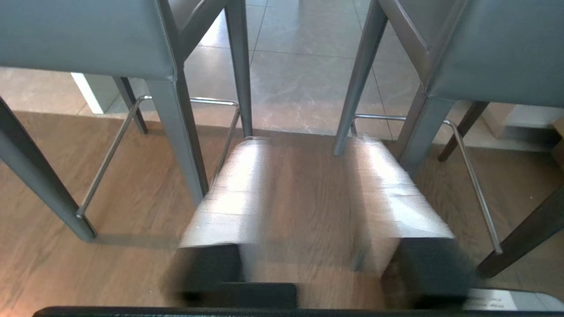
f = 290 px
From the lens, point (137, 120) is about 99.2 cm away.
Seen from the camera, point (36, 252) lies at a depth of 75.1 cm.
The camera is separated from point (269, 18) by 176.0 cm.
Seen from the camera, point (22, 36) lies at a depth of 33.2 cm.
Out of point (475, 241) and point (533, 48), the one further from the camera is point (475, 241).
